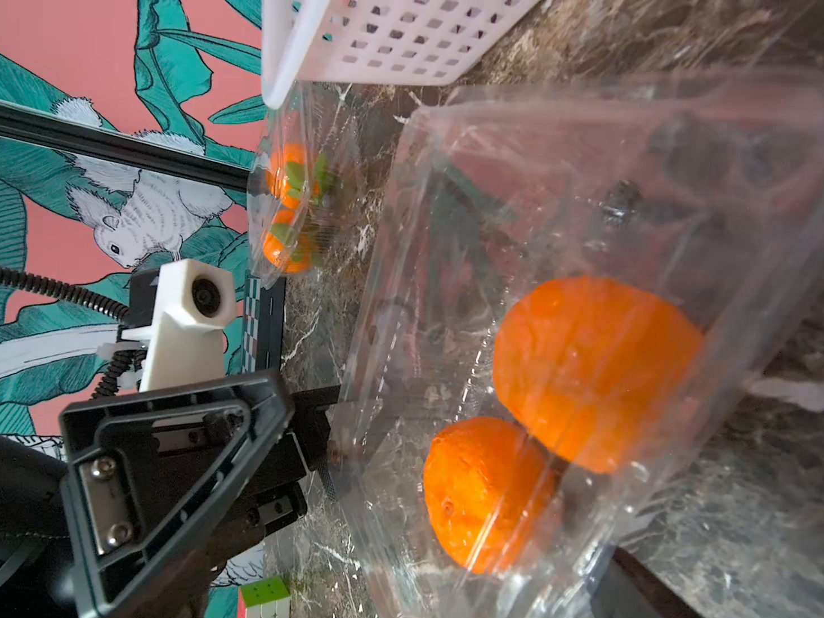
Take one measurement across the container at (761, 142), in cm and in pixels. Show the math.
Actual size ≈ 34.4 cm
Opposite edges: (357, 556), (713, 71)
Size in the image = sqrt((713 - 357)^2 + (556 - 71)^2) = 602 px
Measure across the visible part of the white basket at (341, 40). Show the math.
Actual size ≈ 11.9 cm
Opposite edges: (262, 54), (483, 54)
Size in the image = 483 - 262 = 221 px
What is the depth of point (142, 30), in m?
0.449
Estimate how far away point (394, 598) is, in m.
0.273
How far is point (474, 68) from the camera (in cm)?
22.0
